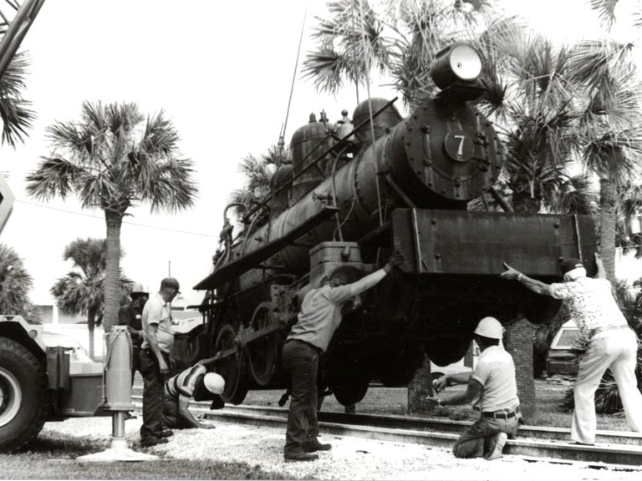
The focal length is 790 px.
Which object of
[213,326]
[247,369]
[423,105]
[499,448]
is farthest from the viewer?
[213,326]

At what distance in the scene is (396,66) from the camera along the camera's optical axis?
12.9 metres

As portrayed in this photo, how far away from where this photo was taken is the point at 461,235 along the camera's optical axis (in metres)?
6.62

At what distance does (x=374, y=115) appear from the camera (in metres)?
8.27

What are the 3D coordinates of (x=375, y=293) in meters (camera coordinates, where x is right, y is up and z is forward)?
(0.49, -0.47, 7.01)

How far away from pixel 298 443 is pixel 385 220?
222 cm

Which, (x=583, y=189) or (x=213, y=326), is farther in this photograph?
(x=583, y=189)

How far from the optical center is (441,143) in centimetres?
707

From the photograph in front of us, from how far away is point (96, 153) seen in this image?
61.9 feet

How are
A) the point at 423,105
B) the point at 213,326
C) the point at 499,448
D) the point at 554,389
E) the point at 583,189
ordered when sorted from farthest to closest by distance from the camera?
the point at 554,389 → the point at 583,189 → the point at 213,326 → the point at 423,105 → the point at 499,448

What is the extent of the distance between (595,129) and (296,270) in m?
5.05

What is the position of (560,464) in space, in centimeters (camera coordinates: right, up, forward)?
(167, -157, 553)

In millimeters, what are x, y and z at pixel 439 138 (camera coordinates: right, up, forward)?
(1058, 916, 7072)

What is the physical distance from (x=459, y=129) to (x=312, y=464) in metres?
3.24

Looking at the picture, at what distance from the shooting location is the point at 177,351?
40.9 ft

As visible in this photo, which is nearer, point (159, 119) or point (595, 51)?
point (595, 51)

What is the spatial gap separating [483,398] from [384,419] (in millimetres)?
3332

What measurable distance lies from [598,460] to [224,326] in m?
5.92

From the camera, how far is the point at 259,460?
6.26 metres

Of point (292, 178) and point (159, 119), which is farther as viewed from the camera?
point (159, 119)

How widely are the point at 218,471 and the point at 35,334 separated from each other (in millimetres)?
2212

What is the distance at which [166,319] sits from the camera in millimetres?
7609

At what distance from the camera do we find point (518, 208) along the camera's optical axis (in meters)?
10.9
